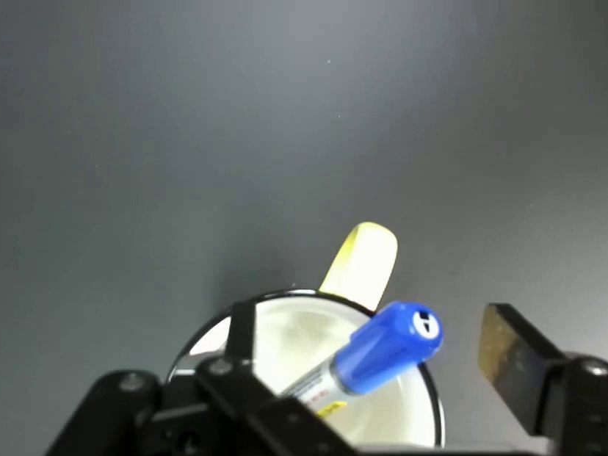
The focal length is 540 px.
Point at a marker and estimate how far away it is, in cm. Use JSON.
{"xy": [397, 340], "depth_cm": 15.0}
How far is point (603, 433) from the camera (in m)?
0.09
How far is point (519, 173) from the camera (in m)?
0.27
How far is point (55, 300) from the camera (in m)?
0.27
